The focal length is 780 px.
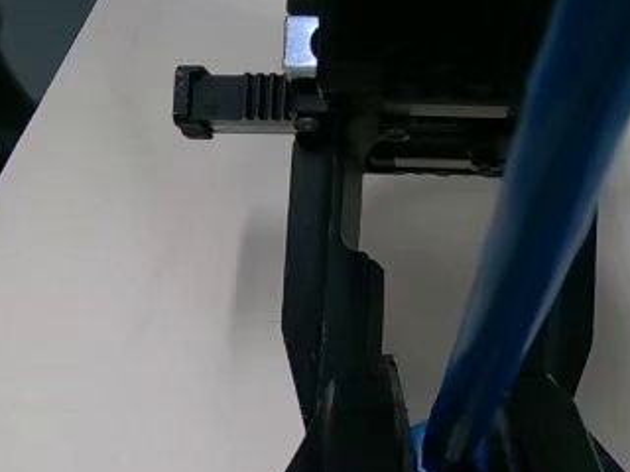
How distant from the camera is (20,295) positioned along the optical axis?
178mm

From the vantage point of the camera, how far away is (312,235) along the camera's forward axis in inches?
4.75

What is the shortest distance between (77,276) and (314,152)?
0.082 meters

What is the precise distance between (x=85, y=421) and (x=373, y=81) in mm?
91

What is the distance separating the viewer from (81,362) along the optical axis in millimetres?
165

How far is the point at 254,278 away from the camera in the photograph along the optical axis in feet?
0.575

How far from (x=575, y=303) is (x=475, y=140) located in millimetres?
32

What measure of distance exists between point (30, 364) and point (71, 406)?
0.59 inches

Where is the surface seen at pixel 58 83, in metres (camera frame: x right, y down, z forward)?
(-0.072, -0.042, 0.228)

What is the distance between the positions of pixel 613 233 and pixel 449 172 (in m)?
0.056

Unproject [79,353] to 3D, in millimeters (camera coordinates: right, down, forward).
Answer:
(-50, 25, 166)

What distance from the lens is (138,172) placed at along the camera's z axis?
0.202 m

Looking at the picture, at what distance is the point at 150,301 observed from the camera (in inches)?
6.85

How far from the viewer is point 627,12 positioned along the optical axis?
0.045m

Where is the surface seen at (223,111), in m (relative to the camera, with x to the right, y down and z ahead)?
(-0.015, -0.020, 0.132)

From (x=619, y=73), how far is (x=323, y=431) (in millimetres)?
43

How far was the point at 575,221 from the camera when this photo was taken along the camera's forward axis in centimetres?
5.6

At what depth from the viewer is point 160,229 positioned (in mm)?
188
